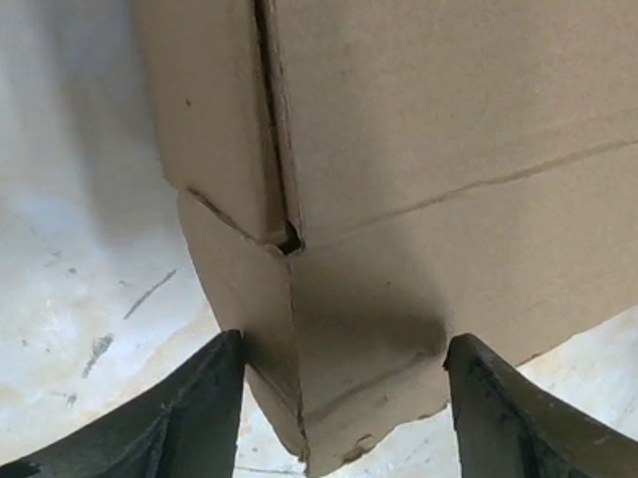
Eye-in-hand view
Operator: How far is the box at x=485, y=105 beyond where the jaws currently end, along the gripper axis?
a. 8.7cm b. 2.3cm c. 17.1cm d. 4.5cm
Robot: b.
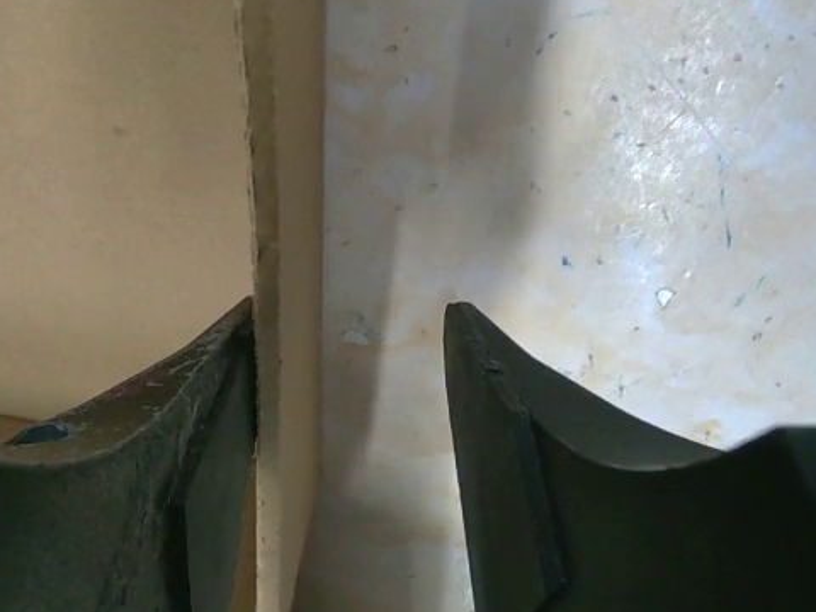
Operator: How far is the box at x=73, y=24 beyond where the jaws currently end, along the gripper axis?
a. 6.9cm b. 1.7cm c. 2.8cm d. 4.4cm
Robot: a.
